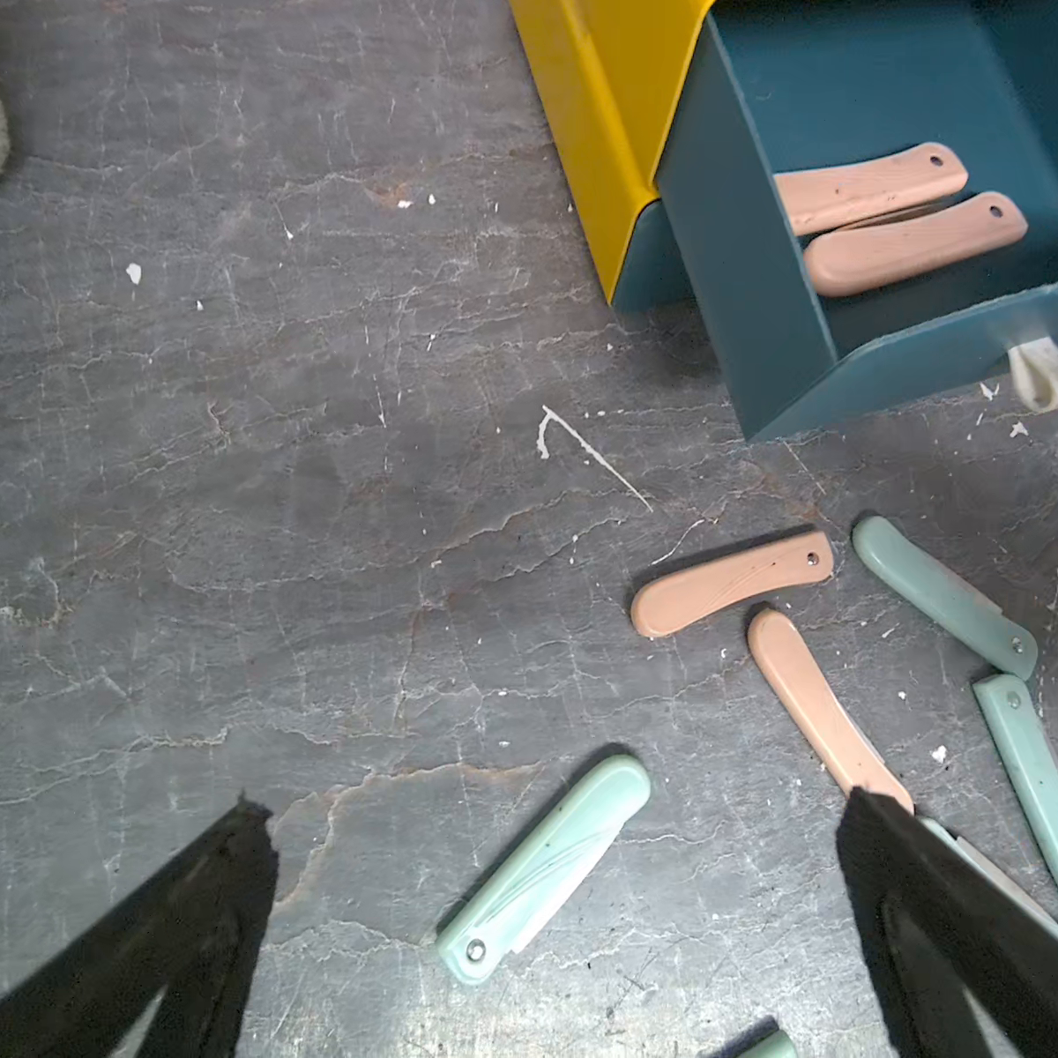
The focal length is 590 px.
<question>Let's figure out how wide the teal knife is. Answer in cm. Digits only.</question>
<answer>2.7</answer>
